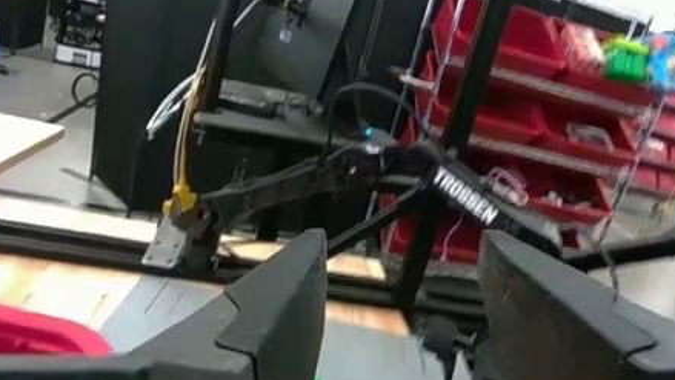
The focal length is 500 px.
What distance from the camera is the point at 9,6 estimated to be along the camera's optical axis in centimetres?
448.8

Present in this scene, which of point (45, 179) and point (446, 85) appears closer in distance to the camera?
point (446, 85)

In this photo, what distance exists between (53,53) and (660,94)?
5.40m

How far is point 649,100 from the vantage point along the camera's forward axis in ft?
7.67

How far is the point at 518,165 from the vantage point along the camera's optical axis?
2.51 m

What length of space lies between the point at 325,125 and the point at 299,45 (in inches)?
9.72

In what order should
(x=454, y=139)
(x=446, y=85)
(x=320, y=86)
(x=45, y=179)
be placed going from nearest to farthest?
(x=454, y=139) → (x=320, y=86) → (x=446, y=85) → (x=45, y=179)

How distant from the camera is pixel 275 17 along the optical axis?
1609 millimetres

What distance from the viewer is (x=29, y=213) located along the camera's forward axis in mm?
871

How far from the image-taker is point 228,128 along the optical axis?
50.23 inches

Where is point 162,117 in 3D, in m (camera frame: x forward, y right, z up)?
(1.509, -0.526, 0.219)

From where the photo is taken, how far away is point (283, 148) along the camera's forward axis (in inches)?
52.16

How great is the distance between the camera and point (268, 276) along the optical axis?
0.269ft

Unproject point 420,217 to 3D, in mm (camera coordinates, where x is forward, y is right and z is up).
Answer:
(817, 137, -45)

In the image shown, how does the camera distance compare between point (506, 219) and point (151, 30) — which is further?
point (151, 30)

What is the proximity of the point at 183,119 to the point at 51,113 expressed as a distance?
10.290 ft

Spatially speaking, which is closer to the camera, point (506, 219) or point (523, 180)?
point (506, 219)

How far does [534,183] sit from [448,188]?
6.959ft

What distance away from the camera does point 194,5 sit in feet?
7.82

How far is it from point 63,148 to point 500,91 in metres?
2.86

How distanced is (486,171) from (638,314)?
2.50m

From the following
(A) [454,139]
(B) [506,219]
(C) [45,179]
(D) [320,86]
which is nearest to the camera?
(B) [506,219]

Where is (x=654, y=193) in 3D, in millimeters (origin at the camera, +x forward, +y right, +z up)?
(5368, 3523, -35)
